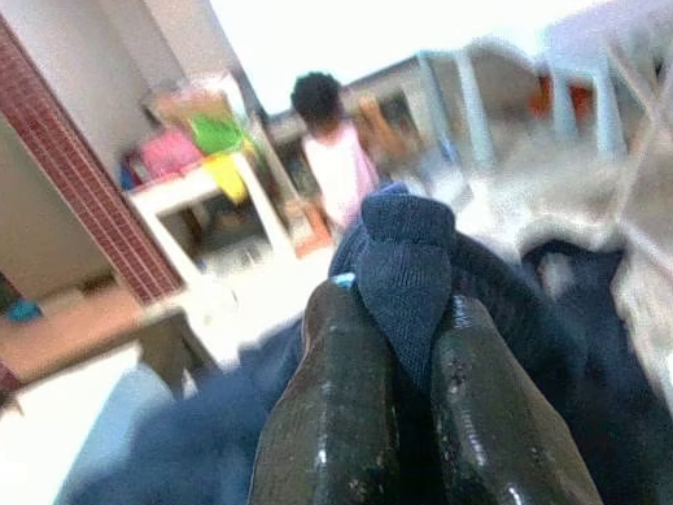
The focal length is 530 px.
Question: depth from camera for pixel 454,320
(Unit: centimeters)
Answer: 7.3

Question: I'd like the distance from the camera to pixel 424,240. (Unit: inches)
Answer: 3.1

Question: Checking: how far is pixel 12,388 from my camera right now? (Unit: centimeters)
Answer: 97.5

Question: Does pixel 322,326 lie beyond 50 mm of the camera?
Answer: Yes

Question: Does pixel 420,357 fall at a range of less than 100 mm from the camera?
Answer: Yes

